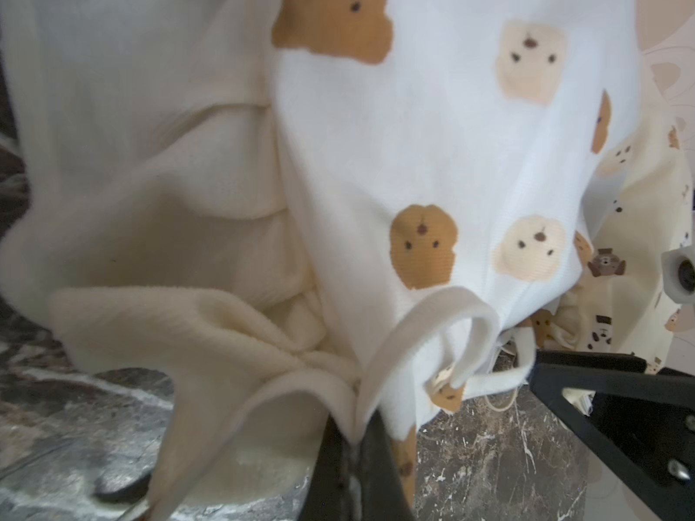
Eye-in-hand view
depth order the spot at pixel (x=567, y=232) vs the spot at pixel (x=72, y=25) - farther ... spot at pixel (x=567, y=232)
camera-to-spot at pixel (x=651, y=121) distance (metres) ... 0.275
the spot at pixel (x=630, y=40) or the spot at pixel (x=661, y=292) nearer camera ... spot at pixel (x=630, y=40)
the spot at pixel (x=484, y=492) camera range (metres) ... 0.310
the spot at pixel (x=313, y=49) z distance from camera (metres) ... 0.088
spatial distance the spot at pixel (x=630, y=40) to the spot at pixel (x=661, y=292) (metres) ... 0.218
